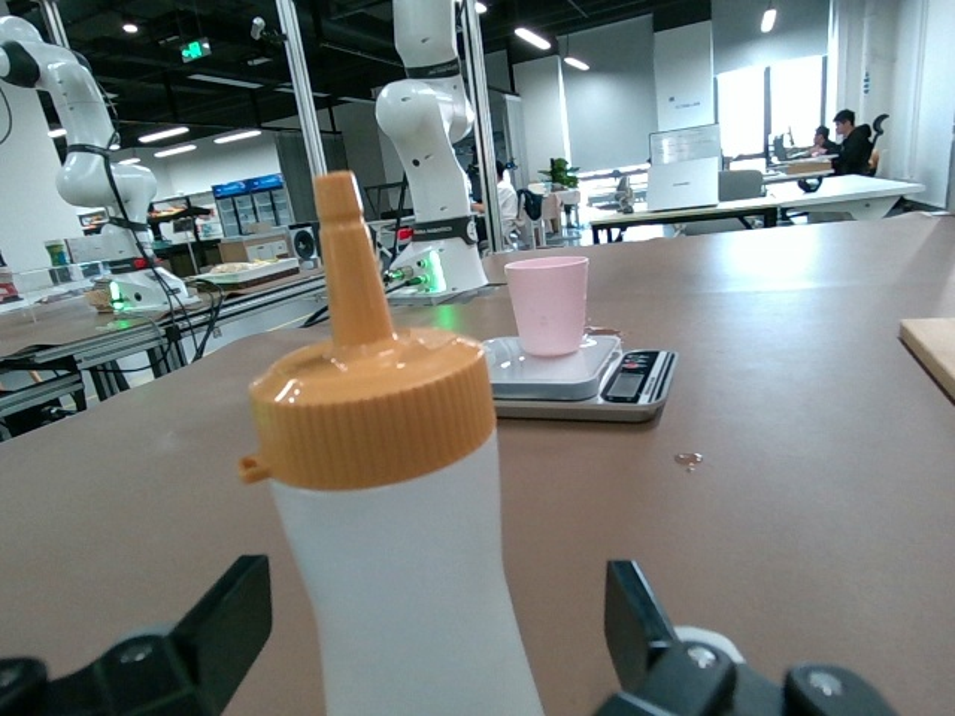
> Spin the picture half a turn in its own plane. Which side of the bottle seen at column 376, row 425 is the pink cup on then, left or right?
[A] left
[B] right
A
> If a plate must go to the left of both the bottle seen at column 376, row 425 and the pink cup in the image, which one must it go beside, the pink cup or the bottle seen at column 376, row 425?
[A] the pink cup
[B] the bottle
B
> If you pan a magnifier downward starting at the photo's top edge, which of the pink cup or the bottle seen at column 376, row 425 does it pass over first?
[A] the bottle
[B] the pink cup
B
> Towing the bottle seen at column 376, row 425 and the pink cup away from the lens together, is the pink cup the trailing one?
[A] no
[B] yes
A
